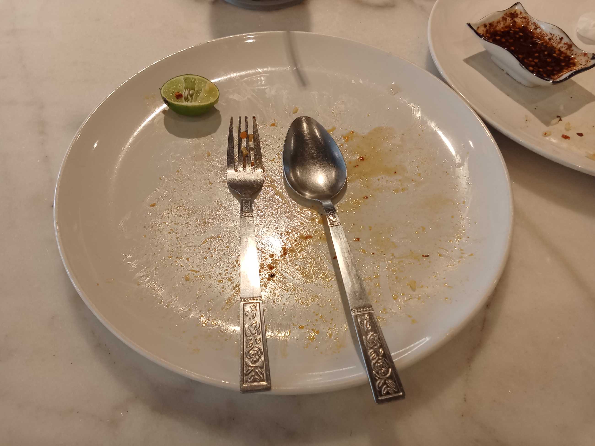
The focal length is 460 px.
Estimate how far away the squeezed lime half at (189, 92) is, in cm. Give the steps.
Endpoints: (160, 95), (219, 95)
Real size ~ 4.1 cm
Apparent size = 219 - 160 = 59 px
Depth = focal length * real size / apparent size = 460 * 4.1 / 59 = 32.0 cm
